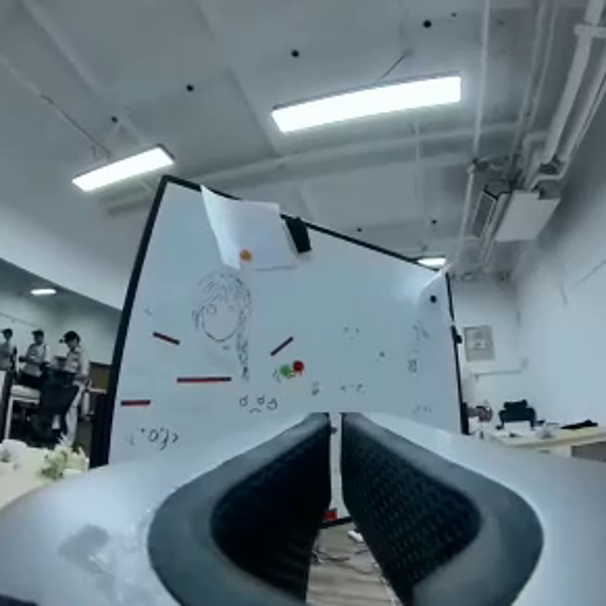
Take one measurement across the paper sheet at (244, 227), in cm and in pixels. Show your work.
Actual size ≈ 19.9 cm
Edges: (216, 237), (280, 216)
Size in the image = √((280 - 216)² + (237 - 216)²) = 67 px
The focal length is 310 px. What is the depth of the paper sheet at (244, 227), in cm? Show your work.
Distance from the camera = focal length × actual size / size in the image = 310 × 19.9 / 67 = 92.1 cm
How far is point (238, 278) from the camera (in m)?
0.82
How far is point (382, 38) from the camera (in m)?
2.14
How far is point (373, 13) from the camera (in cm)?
195.6
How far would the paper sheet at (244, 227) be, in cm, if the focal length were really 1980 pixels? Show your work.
Distance from the camera = focal length × actual size / size in the image = 1980 × 19.9 / 67 = 588.1 cm
